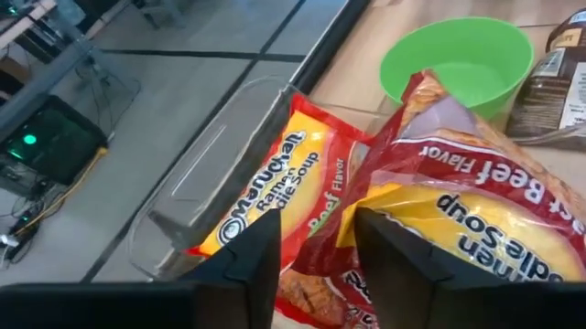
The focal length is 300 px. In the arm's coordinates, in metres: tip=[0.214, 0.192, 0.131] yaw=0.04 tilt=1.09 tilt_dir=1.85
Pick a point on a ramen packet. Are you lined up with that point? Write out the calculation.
Ramen packet: at (446, 177)
Going straight down, the gripper lands at: (392, 309)
Gap right in the picture ≈ 0.047 m
Gap up in the picture ≈ 0.012 m
Picture right, in the arm's axes = (cos(yaw), sin(yaw)) = (cos(0.04), sin(0.04)) = (0.999, 0.040)
Picture up, in the arm's axes = (-sin(yaw), cos(yaw)) = (-0.040, 0.999)
Move = gap right · picture right + gap up · picture up = 0.047 · (0.999, 0.040) + 0.012 · (-0.040, 0.999) = (0.046, 0.014) m
New position = tip + move = (0.214, 0.192) + (0.046, 0.014) = (0.260, 0.206) m
Distance to move = √(0.046² + 0.014²) = 0.048 m
Lined up (within 0.02 m)? 0.048 ≥ 0.02, so no
